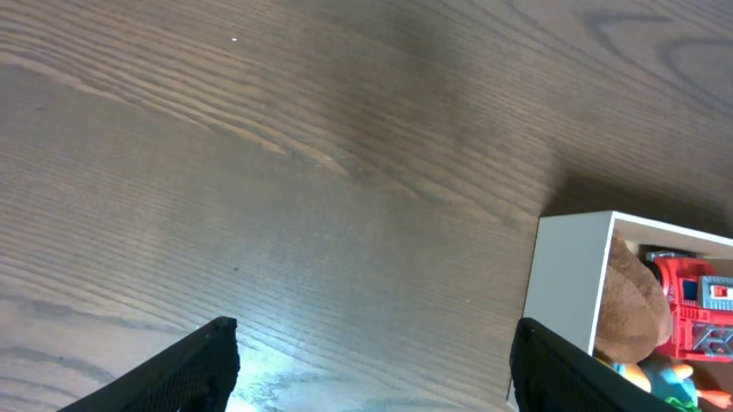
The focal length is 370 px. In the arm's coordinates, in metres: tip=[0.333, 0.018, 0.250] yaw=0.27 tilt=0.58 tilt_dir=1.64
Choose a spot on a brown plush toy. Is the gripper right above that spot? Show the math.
Brown plush toy: pixel (635, 318)
Going straight down, the gripper lands at: (332, 272)
Error right in the picture: about 0.231 m
Error up in the picture: about -0.030 m
Picture right, in the arm's axes = (cos(yaw), sin(yaw)) = (cos(0.27), sin(0.27)) = (0.964, 0.267)
Picture up, in the arm's axes = (-sin(yaw), cos(yaw)) = (-0.267, 0.964)
Move = error right * picture right + error up * picture up = 0.231 * (0.964, 0.267) + (-0.030) * (-0.267, 0.964) = (0.231, 0.033) m
Goal = tip + move = (0.333, 0.018) + (0.231, 0.033) = (0.564, 0.051) m
Length of the move = sqrt(0.231^2 + 0.033^2) = 0.233 m
Lined up (within 0.02 m)? 0.233 >= 0.02, so no
